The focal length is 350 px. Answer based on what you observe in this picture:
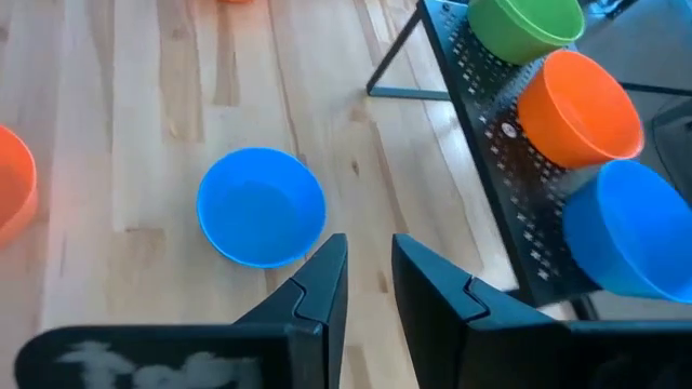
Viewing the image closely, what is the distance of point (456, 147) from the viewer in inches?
20.44

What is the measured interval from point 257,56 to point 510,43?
29.8 centimetres

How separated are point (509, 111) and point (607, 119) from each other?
0.345ft

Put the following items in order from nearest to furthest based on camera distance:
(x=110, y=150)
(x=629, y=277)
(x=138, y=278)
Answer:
(x=629, y=277) < (x=138, y=278) < (x=110, y=150)

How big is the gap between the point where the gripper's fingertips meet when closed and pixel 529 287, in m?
0.216

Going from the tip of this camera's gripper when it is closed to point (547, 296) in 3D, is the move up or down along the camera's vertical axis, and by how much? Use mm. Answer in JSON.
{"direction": "down", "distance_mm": 61}

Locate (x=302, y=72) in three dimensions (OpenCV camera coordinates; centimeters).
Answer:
(-5.5, -16.2, 46.9)

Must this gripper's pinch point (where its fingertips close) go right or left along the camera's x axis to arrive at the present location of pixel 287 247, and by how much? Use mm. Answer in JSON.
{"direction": "left", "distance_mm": 68}

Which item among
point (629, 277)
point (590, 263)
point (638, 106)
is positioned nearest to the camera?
point (629, 277)

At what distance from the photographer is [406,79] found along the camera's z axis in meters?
0.538

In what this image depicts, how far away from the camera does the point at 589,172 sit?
1.163ft

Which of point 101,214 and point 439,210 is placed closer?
point 101,214

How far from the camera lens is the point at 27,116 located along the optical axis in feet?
1.073

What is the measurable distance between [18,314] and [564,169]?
489 mm

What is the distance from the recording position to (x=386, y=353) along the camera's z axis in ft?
1.195

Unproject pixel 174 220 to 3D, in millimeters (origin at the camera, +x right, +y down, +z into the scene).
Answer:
(-163, 26, 339)

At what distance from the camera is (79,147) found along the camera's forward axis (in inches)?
13.09

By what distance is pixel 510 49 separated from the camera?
13.90 inches

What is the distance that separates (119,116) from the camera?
35.9 cm

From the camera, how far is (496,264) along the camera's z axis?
1.516ft

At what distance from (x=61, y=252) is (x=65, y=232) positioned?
17mm

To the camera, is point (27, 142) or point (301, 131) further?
point (301, 131)

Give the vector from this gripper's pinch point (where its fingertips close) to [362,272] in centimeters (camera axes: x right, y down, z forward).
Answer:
(1.1, 6.8, 28.0)

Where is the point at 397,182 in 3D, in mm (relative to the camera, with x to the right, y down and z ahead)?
(70, -16, 456)

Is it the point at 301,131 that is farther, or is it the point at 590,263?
the point at 301,131

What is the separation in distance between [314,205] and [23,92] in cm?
29.9

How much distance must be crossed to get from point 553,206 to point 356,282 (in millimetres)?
206
